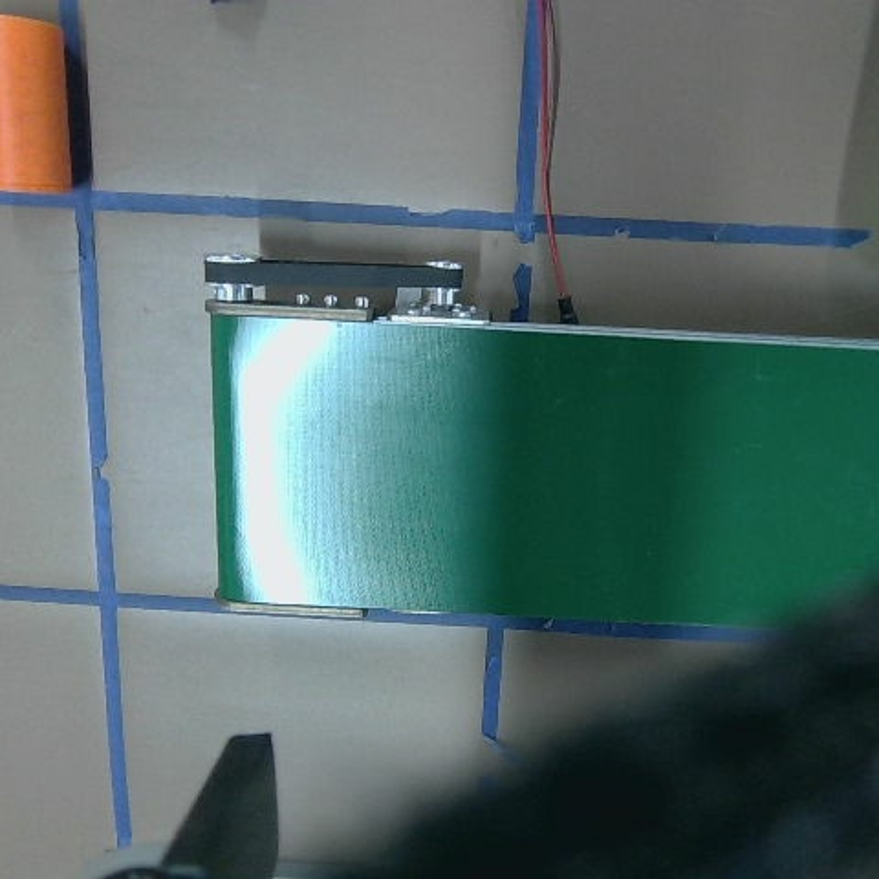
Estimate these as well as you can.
distance from fingertips to the orange cylinder? Measure in m. Round it.
Approximately 0.42 metres.
